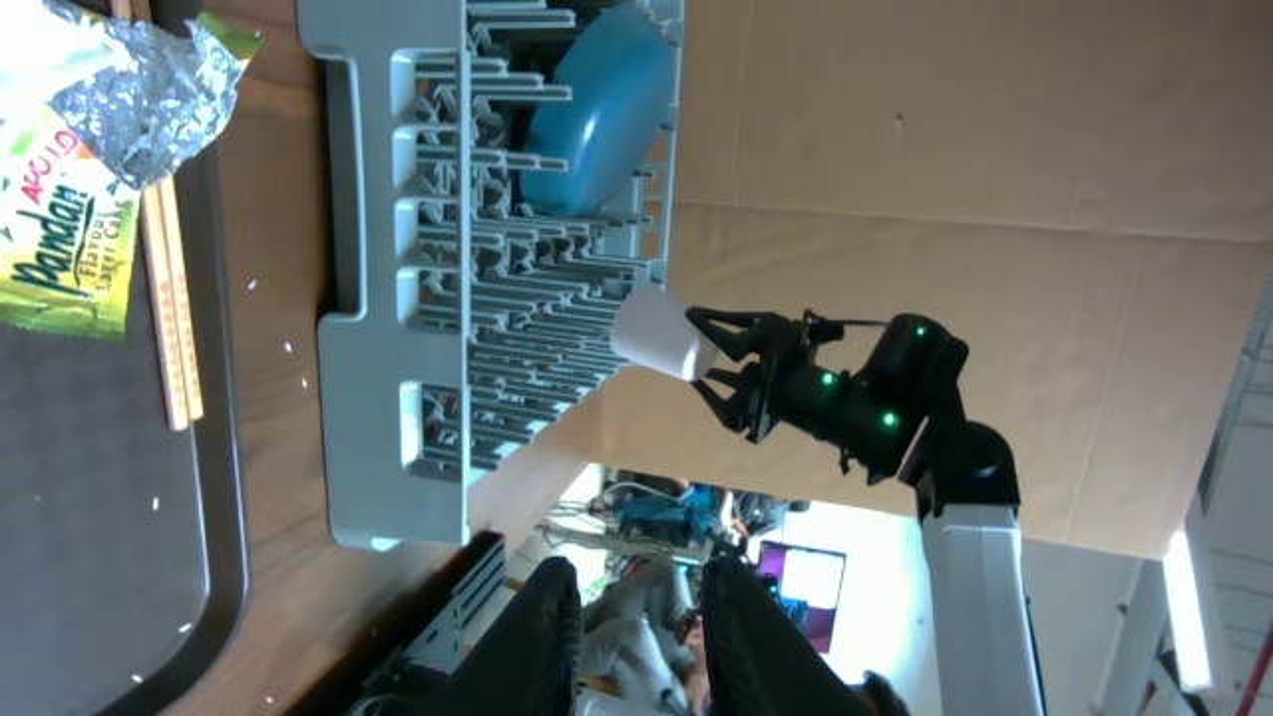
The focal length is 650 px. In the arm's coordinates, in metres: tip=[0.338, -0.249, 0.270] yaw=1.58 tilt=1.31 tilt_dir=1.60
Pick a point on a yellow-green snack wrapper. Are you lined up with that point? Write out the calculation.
Yellow-green snack wrapper: at (68, 207)
Where the gripper would land, going straight down: left of the picture
Gap right in the picture: about 0.113 m
Gap up in the picture: about 0.017 m
Picture right, in the arm's axes = (cos(yaw), sin(yaw)) = (cos(1.58), sin(1.58)) = (-0.009, 1.000)
Picture up, in the arm's axes = (-sin(yaw), cos(yaw)) = (-1.000, -0.009)
Move = gap right * picture right + gap up * picture up = 0.113 * (-0.009, 1.000) + 0.017 * (-1.000, -0.009) = (-0.018, 0.113) m
Goal = tip + move = (0.338, -0.249) + (-0.018, 0.113) = (0.320, -0.136) m
Length of the move = sqrt((-0.018)^2 + 0.113^2) = 0.114 m
Lined up (within 0.02 m)? 0.114 >= 0.02, so no
